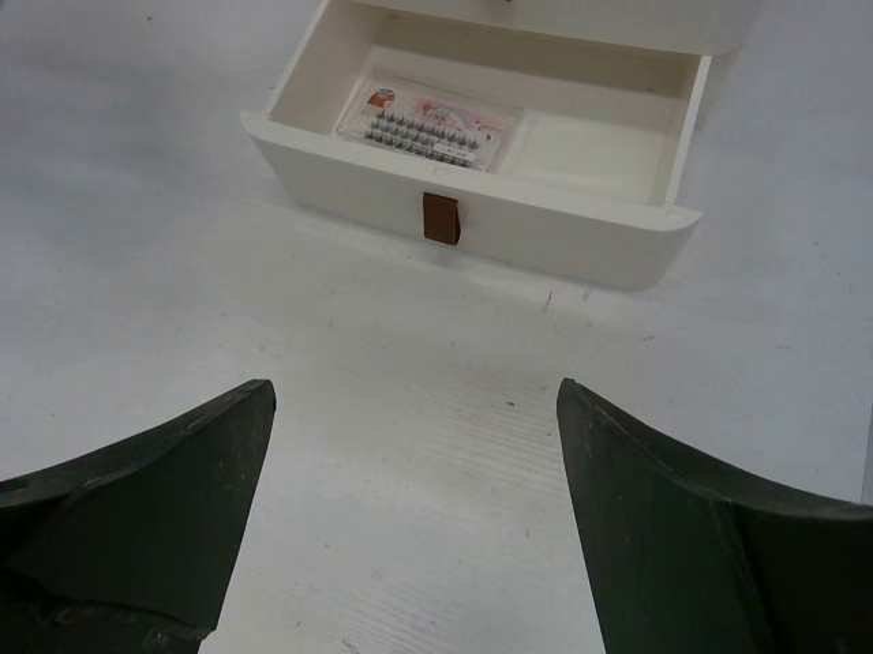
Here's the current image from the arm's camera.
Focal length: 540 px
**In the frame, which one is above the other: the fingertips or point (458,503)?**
the fingertips

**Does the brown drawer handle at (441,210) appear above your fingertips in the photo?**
yes

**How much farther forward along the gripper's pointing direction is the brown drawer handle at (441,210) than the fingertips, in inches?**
6.6

